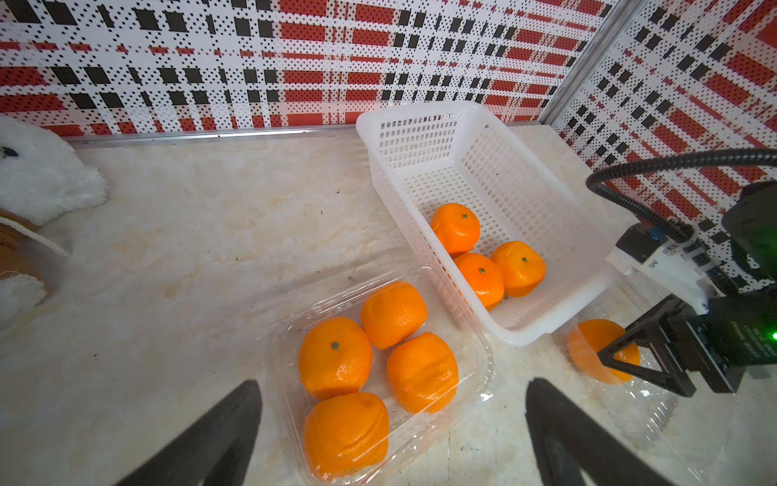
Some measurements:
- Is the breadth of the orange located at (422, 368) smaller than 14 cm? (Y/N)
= Y
